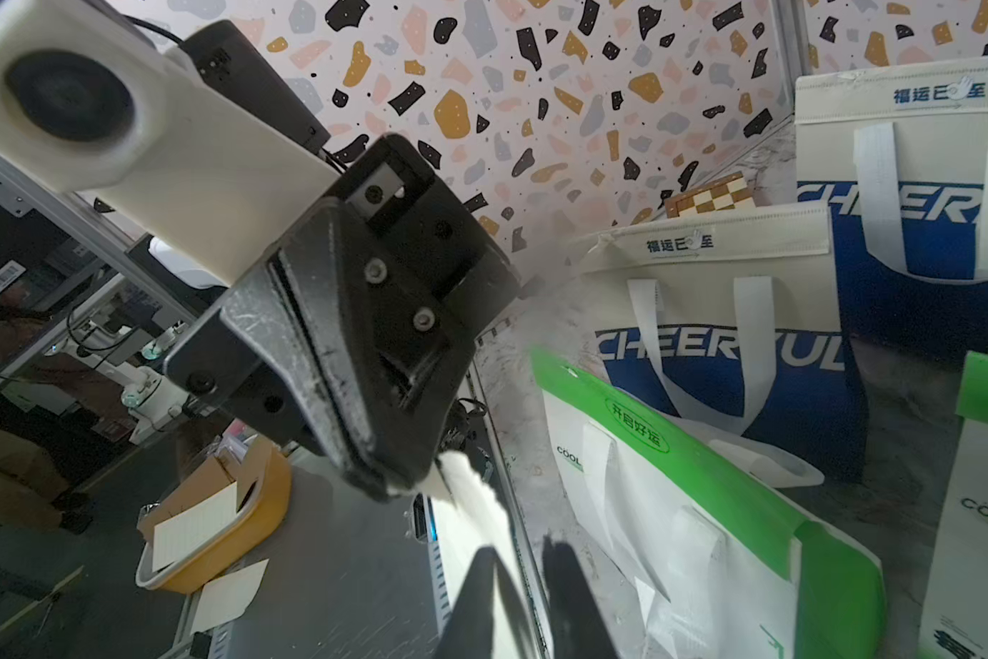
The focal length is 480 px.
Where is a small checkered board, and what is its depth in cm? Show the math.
Pixel: (726, 194)
Endpoints: (668, 199), (749, 189)
Span in pixels = sqrt((749 - 668)^2 + (199 - 189)^2) = 82 px
Real span ≈ 11.9 cm
Distance from the camera = focal length * real span / span in pixels = 480 * 11.9 / 82 = 69.7 cm
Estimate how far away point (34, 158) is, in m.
0.105
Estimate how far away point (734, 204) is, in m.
0.696
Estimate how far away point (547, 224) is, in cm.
85.8
